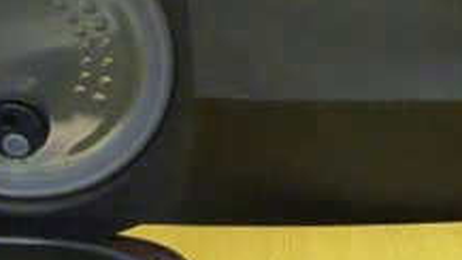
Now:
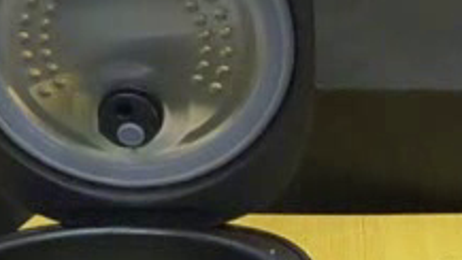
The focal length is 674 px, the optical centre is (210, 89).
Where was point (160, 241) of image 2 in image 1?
[41, 251]
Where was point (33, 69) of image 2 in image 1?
out of view
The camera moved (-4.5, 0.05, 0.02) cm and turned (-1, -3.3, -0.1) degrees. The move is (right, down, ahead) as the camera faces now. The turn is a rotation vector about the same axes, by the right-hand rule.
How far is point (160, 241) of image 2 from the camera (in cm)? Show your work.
In image 1: (41, 251)
Lens distortion: too large to triangulate
Estimated depth ≈ 37.6 cm
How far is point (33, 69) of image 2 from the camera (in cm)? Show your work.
In image 1: out of view, so can't triangulate
Estimated depth ≈ 38.3 cm
